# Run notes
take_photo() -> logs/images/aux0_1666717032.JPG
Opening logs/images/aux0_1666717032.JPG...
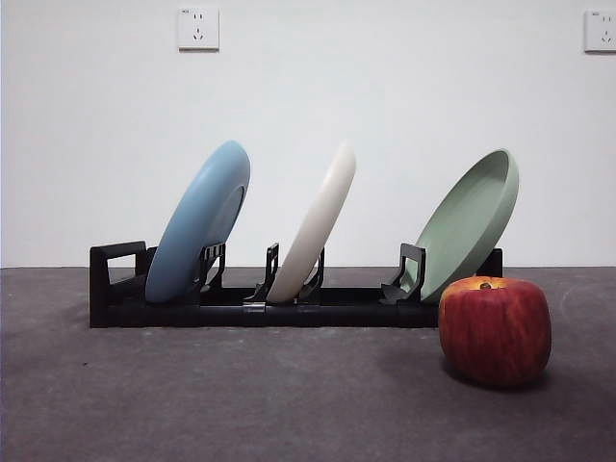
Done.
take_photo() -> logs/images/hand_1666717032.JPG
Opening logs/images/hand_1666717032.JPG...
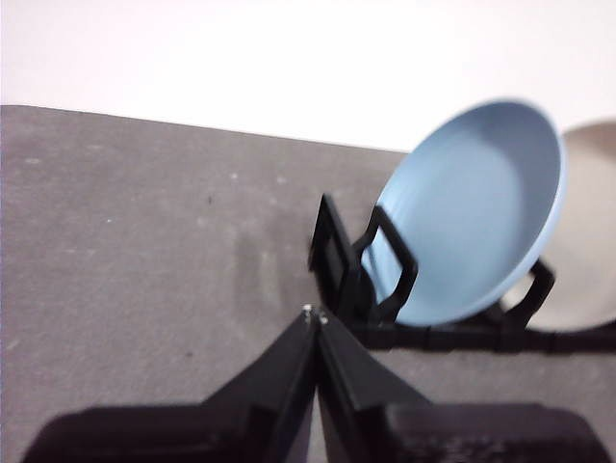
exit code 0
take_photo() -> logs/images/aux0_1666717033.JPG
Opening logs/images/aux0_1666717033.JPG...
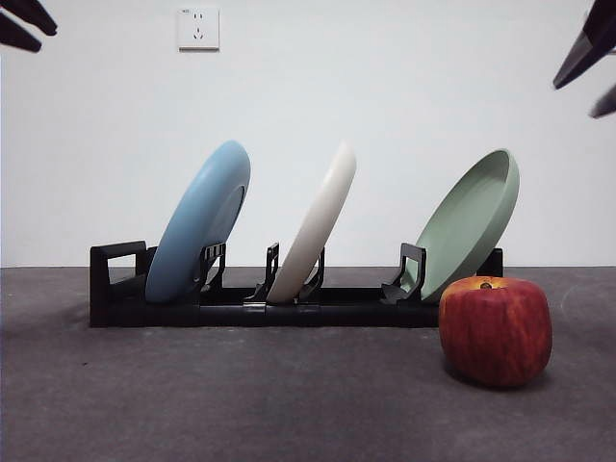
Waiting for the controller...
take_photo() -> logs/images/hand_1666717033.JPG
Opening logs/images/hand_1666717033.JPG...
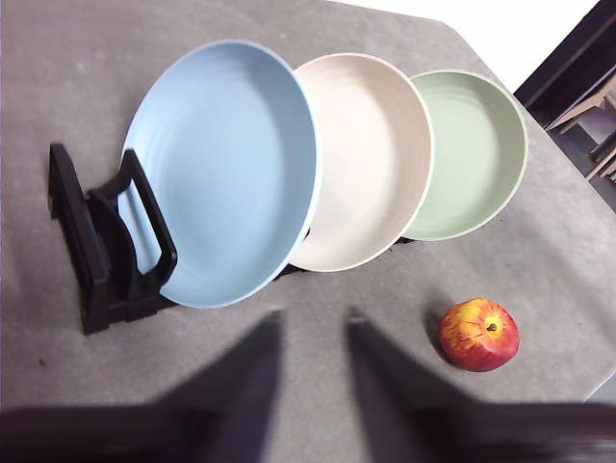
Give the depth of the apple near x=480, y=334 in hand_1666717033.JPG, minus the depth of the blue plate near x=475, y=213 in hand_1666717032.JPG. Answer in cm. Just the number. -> 6.7
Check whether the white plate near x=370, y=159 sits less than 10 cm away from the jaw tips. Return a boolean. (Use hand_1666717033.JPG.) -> false
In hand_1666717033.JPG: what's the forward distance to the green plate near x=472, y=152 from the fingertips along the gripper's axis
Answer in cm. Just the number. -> 39.0
